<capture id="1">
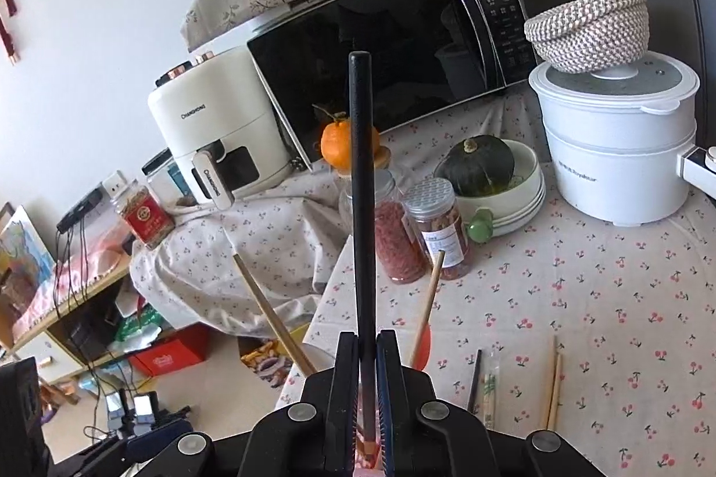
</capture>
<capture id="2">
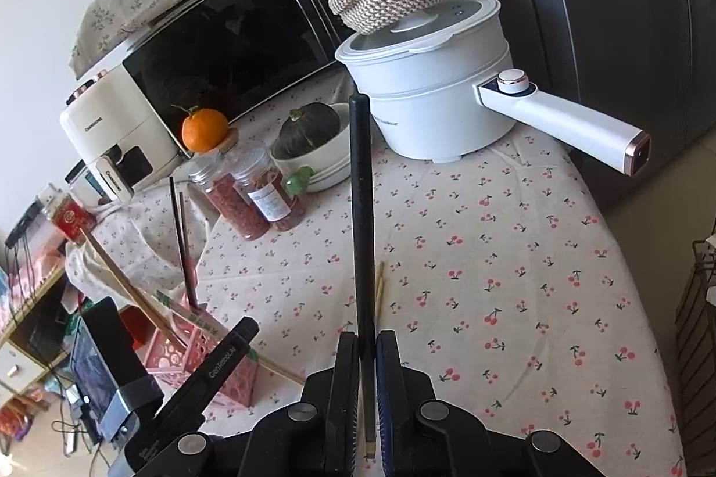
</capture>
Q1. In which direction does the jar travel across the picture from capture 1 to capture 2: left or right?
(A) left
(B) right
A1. A

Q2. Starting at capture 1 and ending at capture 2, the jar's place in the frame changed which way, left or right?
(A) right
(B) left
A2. B

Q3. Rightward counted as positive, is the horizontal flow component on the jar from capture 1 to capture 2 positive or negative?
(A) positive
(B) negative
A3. B

